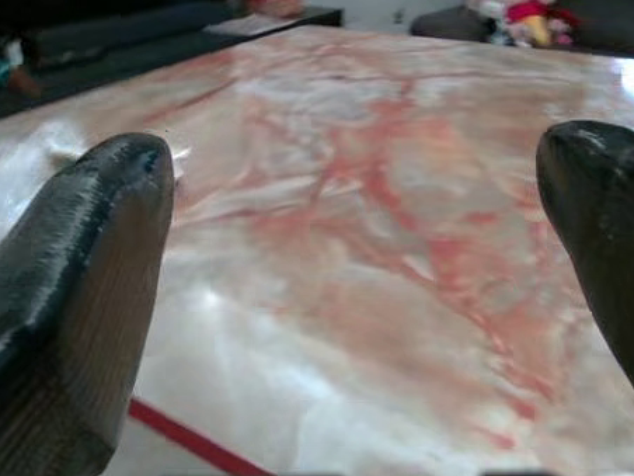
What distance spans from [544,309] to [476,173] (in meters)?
0.183

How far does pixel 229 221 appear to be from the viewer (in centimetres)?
41.7

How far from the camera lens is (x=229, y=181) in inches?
18.66

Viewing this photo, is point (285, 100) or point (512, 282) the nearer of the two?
point (512, 282)

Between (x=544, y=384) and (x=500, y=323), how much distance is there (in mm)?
46

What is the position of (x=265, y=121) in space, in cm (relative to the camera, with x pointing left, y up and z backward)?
(5.6, 12.4, -60.4)

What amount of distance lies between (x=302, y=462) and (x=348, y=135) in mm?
376

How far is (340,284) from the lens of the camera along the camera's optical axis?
351 mm

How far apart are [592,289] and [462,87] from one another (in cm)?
67.3

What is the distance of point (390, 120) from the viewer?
0.608 metres

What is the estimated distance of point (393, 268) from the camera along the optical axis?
0.368 m

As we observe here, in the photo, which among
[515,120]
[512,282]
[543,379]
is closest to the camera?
[543,379]

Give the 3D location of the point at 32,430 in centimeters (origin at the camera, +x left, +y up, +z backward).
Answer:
(3.0, -2.0, -6.1)

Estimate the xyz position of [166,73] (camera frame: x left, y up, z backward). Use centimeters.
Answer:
(21.3, 23.0, -78.4)

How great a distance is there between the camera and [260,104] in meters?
0.653

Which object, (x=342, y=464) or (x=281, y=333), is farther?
(x=281, y=333)

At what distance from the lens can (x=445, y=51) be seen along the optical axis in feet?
2.932

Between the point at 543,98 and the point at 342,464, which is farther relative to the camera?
the point at 543,98

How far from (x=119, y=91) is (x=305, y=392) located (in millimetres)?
559

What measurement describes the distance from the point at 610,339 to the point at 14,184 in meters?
0.437

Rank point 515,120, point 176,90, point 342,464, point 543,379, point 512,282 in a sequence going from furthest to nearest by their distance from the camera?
point 176,90, point 515,120, point 512,282, point 543,379, point 342,464

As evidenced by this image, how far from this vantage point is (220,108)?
0.644 meters

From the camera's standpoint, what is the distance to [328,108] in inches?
25.24
